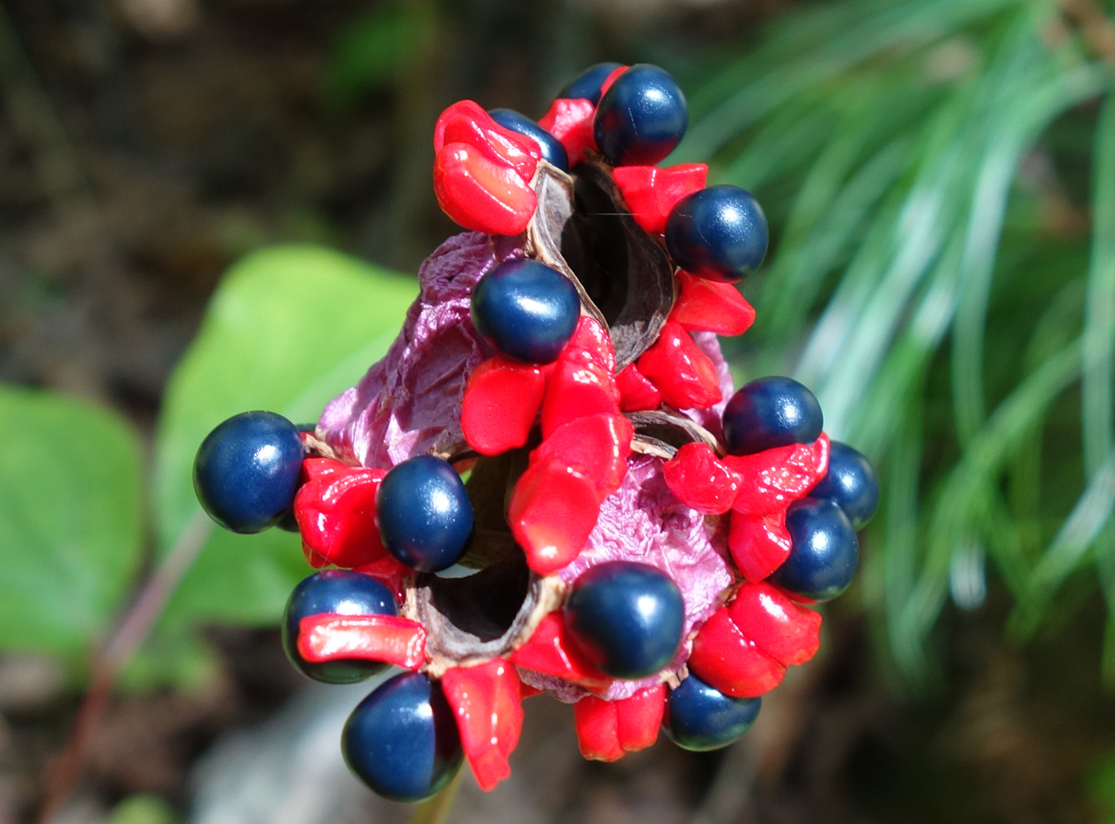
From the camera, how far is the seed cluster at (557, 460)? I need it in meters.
0.080 meters

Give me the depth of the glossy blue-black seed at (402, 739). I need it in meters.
0.081 meters

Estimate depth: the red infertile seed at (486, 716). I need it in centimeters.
8.0 centimeters

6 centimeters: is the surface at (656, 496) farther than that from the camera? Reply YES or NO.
YES

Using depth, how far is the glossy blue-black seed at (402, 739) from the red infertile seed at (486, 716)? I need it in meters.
0.005 meters

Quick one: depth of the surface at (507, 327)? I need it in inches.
3.1 inches

